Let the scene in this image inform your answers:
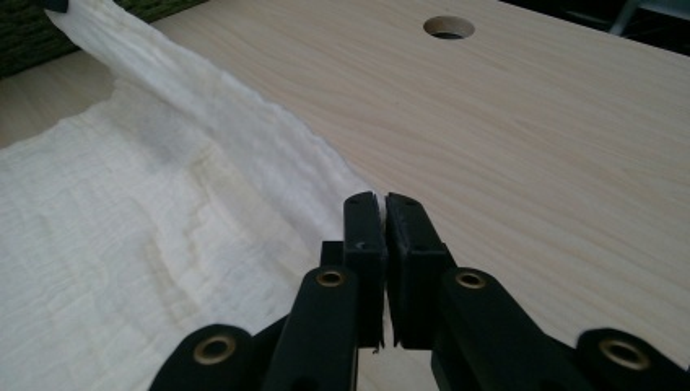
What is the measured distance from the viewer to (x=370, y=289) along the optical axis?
76 millimetres

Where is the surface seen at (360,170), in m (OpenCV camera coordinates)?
(0.010, -0.016, 0.232)

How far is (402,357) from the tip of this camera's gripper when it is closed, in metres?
0.08

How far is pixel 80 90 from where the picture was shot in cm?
30.4

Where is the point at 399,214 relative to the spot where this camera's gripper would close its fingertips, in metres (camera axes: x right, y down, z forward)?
(0.005, -0.002, -0.022)

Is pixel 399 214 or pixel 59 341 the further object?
pixel 59 341

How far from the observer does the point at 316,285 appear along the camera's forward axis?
68 mm

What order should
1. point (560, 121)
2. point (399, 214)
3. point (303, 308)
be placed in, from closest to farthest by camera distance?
point (303, 308), point (399, 214), point (560, 121)

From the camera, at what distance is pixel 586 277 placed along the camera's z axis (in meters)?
0.18

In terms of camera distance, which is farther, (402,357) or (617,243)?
(617,243)

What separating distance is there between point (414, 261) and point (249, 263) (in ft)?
0.46

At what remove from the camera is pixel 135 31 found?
8.08 inches

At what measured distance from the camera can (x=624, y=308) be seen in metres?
0.17

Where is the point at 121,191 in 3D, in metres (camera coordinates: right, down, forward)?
(-0.145, -0.002, 0.229)

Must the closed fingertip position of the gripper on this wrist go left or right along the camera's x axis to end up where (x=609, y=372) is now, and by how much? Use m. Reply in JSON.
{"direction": "right", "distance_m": 0.029}

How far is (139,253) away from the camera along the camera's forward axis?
0.652 ft

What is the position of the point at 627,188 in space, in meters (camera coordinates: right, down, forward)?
(0.171, -0.004, 0.212)

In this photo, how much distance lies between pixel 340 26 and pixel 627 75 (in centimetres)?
25.0

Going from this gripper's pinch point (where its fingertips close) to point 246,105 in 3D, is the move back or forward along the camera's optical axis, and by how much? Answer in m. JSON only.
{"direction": "forward", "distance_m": 0.070}

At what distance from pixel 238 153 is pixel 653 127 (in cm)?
27.6

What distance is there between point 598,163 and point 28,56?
1.567 feet

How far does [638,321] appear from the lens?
16.4 cm

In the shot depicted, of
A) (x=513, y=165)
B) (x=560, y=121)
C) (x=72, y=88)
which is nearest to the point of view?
(x=513, y=165)

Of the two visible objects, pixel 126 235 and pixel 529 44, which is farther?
pixel 529 44

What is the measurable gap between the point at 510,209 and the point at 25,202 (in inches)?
11.96

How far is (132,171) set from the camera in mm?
239

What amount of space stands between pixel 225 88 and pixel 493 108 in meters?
0.19
